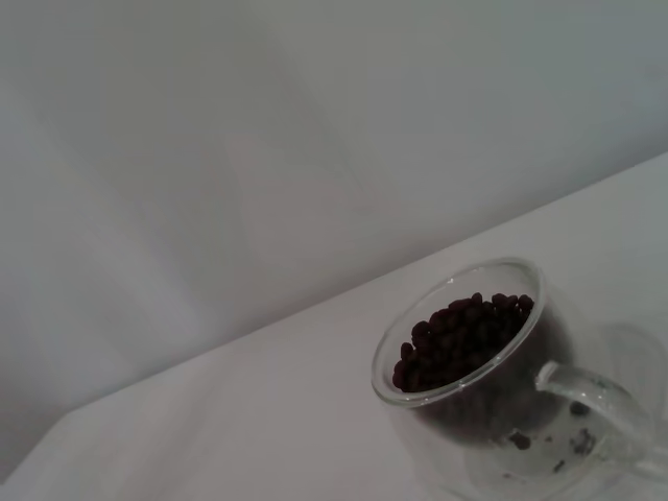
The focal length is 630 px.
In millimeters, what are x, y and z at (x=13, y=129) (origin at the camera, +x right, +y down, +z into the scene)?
(-316, -118, 615)

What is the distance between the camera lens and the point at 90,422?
0.824 metres

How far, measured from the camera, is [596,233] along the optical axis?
15.97 inches

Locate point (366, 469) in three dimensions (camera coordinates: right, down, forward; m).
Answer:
(0.015, 0.127, 0.370)

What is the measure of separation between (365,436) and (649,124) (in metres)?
0.293

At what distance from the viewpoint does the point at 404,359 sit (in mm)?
290

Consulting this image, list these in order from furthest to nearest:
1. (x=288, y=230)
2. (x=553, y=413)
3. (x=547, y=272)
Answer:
(x=288, y=230) > (x=547, y=272) > (x=553, y=413)

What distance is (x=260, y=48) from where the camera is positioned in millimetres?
498

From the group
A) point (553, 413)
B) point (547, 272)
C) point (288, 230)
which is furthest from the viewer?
point (288, 230)

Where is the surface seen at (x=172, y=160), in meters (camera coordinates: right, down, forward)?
(-0.156, -0.085, 0.588)

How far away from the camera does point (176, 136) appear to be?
0.571 metres

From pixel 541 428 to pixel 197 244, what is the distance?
0.450 m

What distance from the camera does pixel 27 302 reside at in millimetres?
770

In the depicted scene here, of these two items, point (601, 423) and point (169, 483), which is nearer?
point (601, 423)

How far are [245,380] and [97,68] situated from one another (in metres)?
0.307

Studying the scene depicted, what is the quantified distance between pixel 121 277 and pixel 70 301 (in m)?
0.094

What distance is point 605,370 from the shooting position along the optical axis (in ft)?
1.013

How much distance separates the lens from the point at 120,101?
1.853 ft

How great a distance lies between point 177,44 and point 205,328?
32.4 cm

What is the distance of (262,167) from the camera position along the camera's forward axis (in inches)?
22.22

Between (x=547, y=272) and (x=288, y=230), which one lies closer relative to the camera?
(x=547, y=272)

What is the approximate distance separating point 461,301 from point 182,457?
36.3 cm

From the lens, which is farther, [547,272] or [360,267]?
[360,267]
